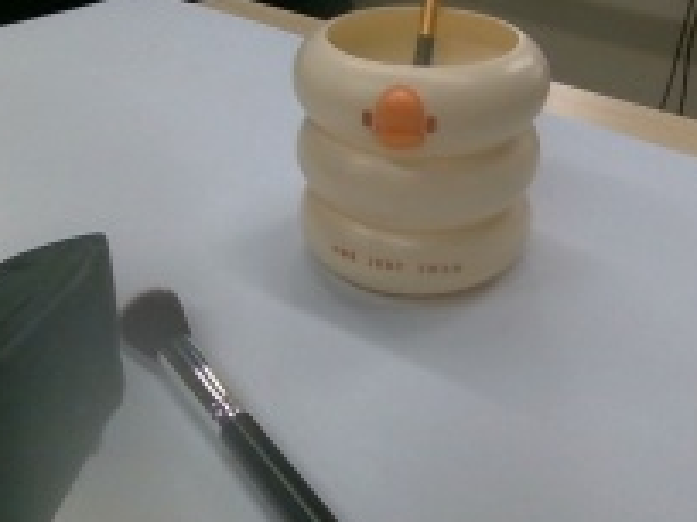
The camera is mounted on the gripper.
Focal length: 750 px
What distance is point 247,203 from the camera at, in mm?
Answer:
Around 378 mm.
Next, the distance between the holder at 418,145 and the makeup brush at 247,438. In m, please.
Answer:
I'd say 0.113 m.
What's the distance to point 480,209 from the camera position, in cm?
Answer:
The camera is 28.3 cm from point 480,209.
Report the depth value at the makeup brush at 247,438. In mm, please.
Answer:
237 mm or so.
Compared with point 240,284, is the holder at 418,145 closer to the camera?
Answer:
Yes
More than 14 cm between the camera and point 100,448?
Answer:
Yes
